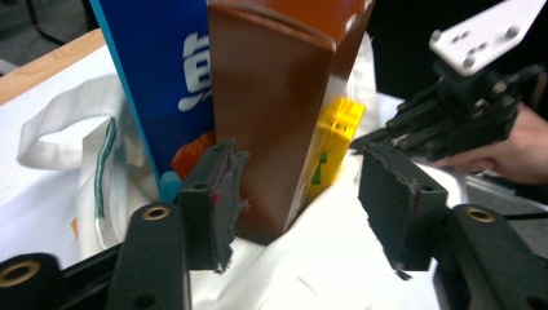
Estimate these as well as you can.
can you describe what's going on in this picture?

a gripper with two dark, worn-looking jaws is reaching toward a few packages on a white surface, including a brown box, a blue package and something yellow. there's white fabric around them, and on the right a blurry hand is next to another black and white device.

What depth does the camera see the brown carton at pixel 278,97 at?

Somewhere near 0.116 metres.

Check which of the surface at 363,244 and the surface at 157,16 is farther from the camera.

The surface at 363,244 is deeper.

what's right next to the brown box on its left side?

a blue package with white lettering

which one closer to camera, the surface at 292,246 or the surface at 14,110?

Closer: the surface at 292,246

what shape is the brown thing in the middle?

a rectangular box

Is the surface at 195,264 or is the surface at 482,100 the farther one from the camera?

The surface at 482,100 is the more distant one.

